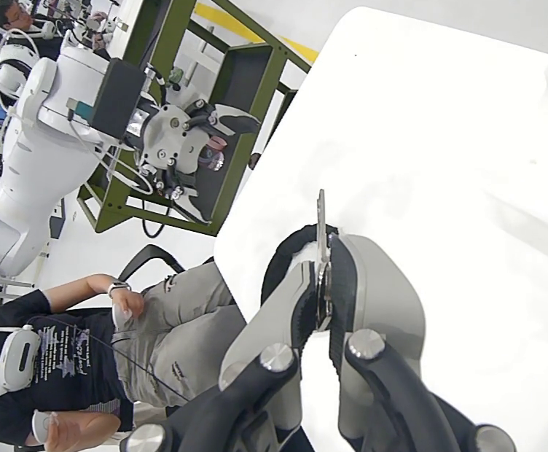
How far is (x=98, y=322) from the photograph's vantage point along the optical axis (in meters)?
1.09

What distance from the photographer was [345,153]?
594 mm

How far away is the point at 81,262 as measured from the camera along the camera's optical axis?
11.450 feet

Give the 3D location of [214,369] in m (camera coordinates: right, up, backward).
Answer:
(-0.160, -0.375, -0.906)

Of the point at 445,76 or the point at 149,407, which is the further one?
the point at 149,407

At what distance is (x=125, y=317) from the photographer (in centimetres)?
102.5

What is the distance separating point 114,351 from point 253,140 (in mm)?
731

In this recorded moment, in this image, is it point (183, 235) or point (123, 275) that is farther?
point (183, 235)

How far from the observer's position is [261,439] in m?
0.08

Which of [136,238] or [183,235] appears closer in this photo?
[183,235]

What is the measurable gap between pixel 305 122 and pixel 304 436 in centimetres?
78.9

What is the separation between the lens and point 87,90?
45.9 centimetres

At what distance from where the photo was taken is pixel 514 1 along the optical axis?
1.02m

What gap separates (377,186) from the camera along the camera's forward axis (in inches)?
20.67

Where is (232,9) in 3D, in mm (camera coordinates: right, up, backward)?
(-114, 588, -1028)

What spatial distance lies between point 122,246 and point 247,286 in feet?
8.23

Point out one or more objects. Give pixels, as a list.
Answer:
- small metal key (320, 235)

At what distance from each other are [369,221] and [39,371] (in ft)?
3.14
